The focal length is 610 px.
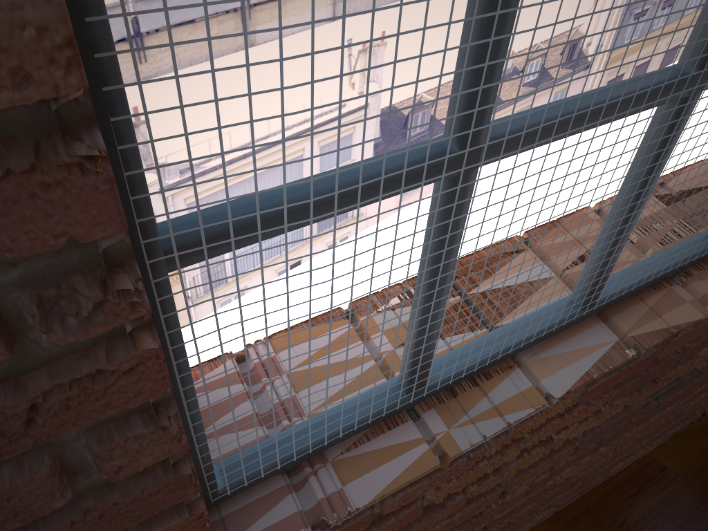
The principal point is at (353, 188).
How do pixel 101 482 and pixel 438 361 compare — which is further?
pixel 438 361

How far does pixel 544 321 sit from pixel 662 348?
22 cm

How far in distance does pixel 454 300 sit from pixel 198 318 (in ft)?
18.1

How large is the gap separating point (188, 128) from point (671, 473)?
3973 millimetres

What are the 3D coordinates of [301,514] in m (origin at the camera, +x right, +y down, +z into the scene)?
(-0.06, 0.37, 0.70)

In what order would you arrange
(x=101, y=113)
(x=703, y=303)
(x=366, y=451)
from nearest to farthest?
(x=101, y=113) → (x=366, y=451) → (x=703, y=303)

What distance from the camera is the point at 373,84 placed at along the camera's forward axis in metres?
5.76

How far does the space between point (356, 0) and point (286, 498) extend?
4739 mm

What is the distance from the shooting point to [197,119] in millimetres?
4681

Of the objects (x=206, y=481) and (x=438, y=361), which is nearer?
(x=206, y=481)

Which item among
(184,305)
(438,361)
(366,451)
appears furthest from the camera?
(184,305)

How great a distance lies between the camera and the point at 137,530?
0.49 m

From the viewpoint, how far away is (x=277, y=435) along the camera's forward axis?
74 cm

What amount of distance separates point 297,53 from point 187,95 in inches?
39.0

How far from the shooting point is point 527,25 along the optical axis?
6.90 metres

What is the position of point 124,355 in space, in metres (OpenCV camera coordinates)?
(-0.13, 0.09, 0.34)

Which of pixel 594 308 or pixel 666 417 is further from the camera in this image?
pixel 666 417

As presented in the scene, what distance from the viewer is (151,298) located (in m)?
0.44

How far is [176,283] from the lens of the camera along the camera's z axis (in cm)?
557

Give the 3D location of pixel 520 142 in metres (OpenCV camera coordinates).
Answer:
(0.14, -0.04, 0.50)

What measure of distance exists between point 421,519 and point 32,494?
643 millimetres

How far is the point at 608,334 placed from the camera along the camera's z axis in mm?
903

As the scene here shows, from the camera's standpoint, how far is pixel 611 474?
4.71ft
